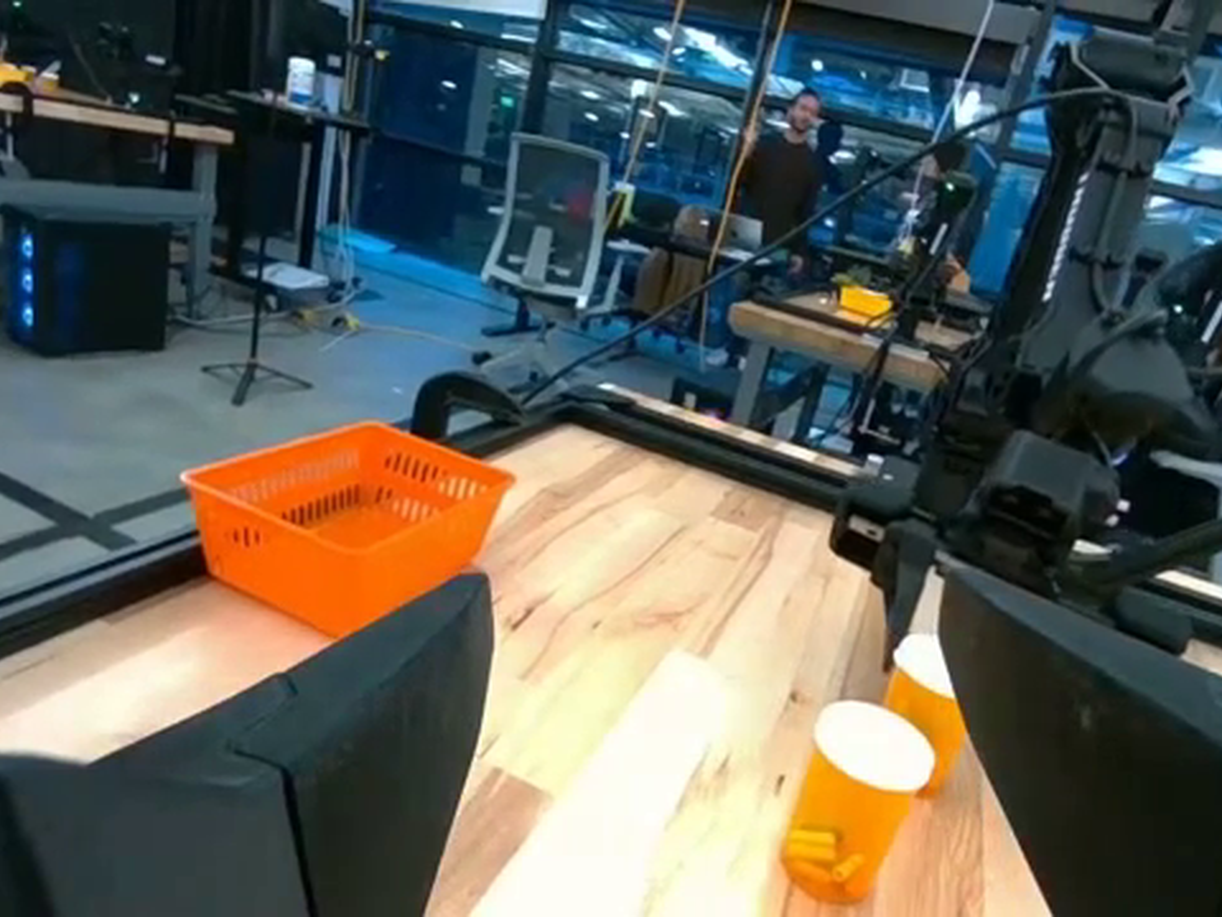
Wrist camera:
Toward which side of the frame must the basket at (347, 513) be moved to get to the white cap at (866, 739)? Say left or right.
right
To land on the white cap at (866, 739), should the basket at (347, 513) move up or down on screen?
down
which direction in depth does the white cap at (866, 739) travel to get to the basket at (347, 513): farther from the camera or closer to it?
farther
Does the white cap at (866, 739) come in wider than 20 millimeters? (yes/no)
yes
